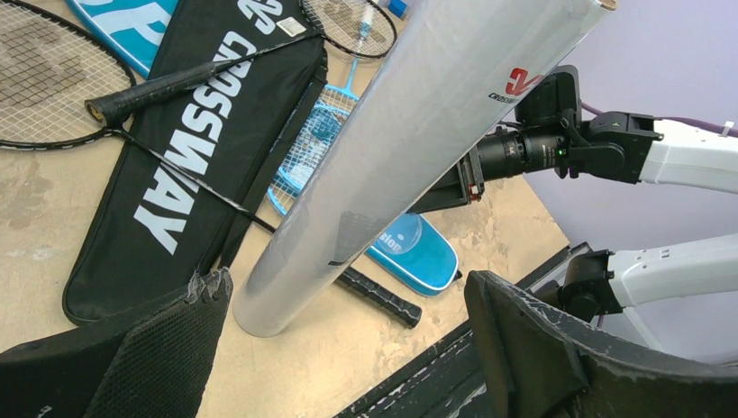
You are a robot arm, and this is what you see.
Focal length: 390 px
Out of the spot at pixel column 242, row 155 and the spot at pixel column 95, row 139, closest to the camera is the spot at pixel column 95, row 139.
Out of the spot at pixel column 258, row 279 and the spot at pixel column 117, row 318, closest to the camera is the spot at pixel column 117, row 318.
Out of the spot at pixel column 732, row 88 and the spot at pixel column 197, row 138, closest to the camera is the spot at pixel column 197, row 138.
